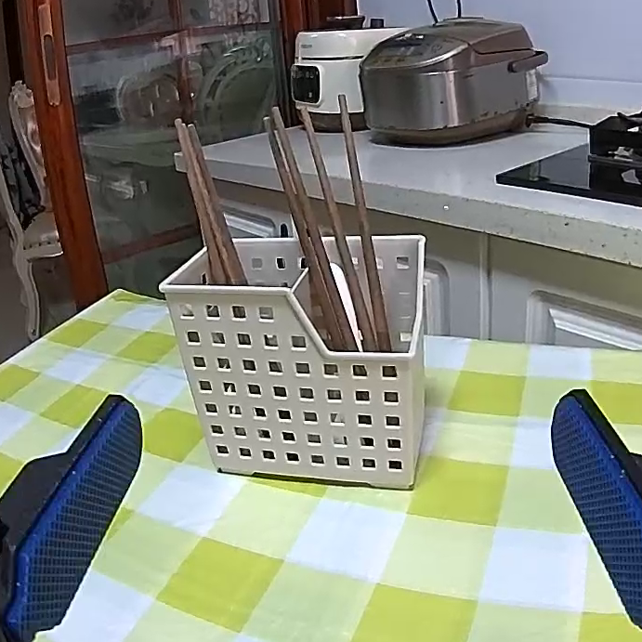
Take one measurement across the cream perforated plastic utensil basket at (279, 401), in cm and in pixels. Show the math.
True size ~ 16.0 cm
Edge pixels: (292, 238), (292, 476)
Size in the image = 476 - 238 = 238 px
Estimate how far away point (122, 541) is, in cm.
31.4
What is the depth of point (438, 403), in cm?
43.9
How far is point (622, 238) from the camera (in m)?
0.511
